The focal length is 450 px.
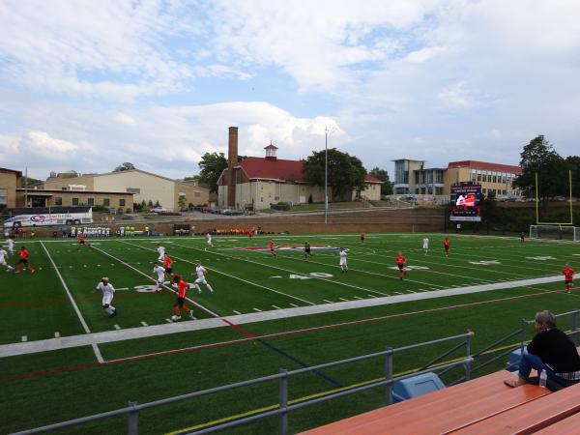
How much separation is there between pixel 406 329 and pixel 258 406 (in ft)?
20.7

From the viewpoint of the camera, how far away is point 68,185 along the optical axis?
241 ft

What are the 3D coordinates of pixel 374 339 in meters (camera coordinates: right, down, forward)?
(2.19, 3.16, 11.62)

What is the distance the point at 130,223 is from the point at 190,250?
83.6ft

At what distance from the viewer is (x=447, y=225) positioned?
7362 cm

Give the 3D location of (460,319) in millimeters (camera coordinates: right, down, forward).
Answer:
(5279, 3155, 13906)

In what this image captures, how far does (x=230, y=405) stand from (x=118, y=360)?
146 inches

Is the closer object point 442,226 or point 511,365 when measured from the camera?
point 511,365

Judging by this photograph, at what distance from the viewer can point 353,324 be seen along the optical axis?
1319 cm

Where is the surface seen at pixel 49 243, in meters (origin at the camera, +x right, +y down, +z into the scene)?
(-21.14, 2.25, 39.56)

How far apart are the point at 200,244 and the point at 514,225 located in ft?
169

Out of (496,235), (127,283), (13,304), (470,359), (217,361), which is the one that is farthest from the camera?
(496,235)

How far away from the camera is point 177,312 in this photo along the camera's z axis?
13.8m

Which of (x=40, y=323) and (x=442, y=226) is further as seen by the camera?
(x=442, y=226)

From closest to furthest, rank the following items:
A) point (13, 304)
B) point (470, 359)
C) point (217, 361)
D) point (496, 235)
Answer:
1. point (470, 359)
2. point (217, 361)
3. point (13, 304)
4. point (496, 235)

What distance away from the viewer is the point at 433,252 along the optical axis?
35656 millimetres

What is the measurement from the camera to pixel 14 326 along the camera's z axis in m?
12.8

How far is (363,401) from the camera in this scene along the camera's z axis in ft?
25.4

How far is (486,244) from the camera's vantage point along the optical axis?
45.7m

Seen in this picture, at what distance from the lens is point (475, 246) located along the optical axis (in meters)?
41.8

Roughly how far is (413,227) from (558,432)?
69.6m

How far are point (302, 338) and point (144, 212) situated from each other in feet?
213

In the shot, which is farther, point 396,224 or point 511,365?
point 396,224
